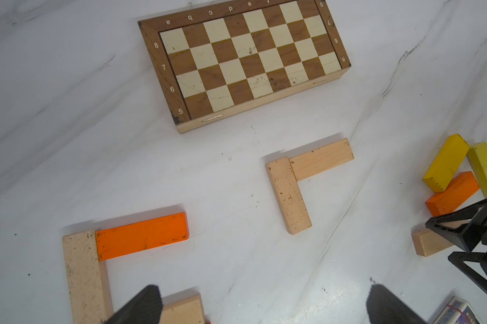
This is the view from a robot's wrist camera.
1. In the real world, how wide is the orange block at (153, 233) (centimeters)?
3
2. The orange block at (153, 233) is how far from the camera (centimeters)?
24
